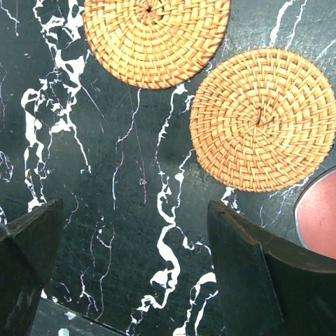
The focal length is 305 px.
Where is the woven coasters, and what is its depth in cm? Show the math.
Location: (265, 119)
Edges: (263, 49), (263, 192)
Size in pixels = 192 − 49 = 143 px
Physical size ≈ 9.8 cm
Distance from the camera = focal length × physical size ÷ size in pixels = 305 × 9.8 ÷ 143 = 20.9 cm
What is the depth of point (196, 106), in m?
0.219
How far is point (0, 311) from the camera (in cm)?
8.7
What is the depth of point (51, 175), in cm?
28.1
